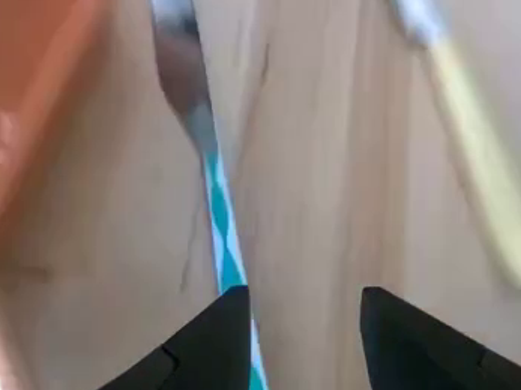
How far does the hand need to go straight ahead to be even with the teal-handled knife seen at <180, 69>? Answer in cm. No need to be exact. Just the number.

10

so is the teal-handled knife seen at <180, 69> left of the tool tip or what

Yep

